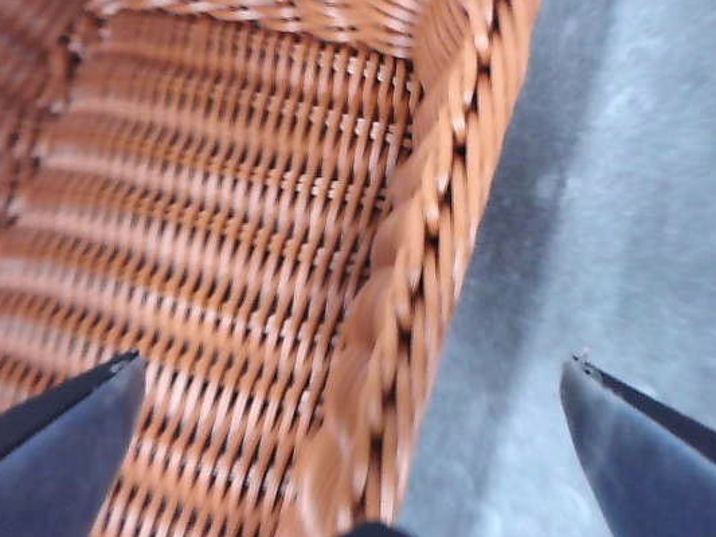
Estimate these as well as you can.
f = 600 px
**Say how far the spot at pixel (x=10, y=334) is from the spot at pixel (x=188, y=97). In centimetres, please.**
10.2

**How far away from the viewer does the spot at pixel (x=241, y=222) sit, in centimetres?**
19.6

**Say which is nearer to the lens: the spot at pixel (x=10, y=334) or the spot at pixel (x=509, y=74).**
spot at pixel (x=509, y=74)

